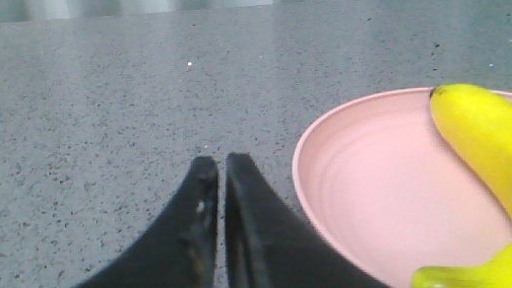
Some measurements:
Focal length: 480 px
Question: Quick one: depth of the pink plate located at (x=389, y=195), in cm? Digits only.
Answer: 28.8

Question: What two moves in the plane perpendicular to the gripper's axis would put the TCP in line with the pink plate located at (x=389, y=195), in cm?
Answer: right 10.3, then down 9.6

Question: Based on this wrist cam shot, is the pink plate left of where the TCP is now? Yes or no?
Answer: no

